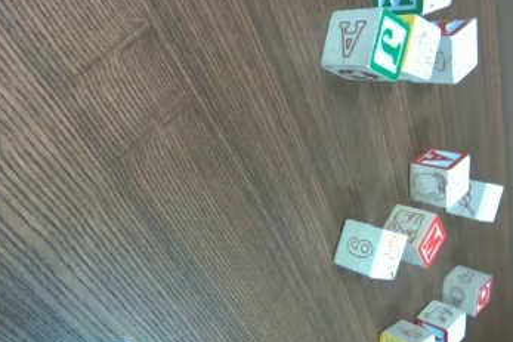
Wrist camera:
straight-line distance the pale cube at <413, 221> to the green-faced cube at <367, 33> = 144 millimeters
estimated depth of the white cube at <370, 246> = 292 millimeters
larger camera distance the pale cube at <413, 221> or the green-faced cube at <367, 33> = the pale cube
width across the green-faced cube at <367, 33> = 41 millimeters
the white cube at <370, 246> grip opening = 38 millimeters
